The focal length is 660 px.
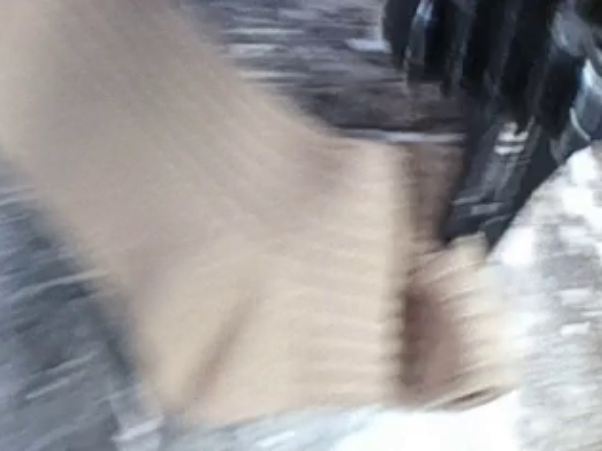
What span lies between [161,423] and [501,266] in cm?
11.5

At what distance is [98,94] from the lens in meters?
0.183

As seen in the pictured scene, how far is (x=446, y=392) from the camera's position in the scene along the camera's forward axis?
0.187 m

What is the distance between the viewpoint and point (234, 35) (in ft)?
0.653

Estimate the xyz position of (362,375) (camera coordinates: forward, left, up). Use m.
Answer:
(0.183, -0.018, -0.042)

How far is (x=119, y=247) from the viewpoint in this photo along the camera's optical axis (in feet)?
0.574

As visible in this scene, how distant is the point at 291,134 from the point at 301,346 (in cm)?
6.2

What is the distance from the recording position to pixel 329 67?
20.5 cm

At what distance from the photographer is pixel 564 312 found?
8.16 inches

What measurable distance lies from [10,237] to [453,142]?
140 mm

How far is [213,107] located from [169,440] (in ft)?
0.315

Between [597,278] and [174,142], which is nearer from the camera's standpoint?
[174,142]

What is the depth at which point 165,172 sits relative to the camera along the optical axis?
0.600 ft

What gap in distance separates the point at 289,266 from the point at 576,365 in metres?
0.104

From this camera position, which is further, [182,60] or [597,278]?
[597,278]

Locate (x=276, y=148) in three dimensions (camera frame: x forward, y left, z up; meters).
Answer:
(0.192, 0.007, 0.023)

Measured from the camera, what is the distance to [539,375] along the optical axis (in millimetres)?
200

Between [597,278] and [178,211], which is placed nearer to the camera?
[178,211]

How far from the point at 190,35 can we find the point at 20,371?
112 mm

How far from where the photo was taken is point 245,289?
180 millimetres

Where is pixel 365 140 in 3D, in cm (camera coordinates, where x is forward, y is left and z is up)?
(20.1, -2.0, 2.6)
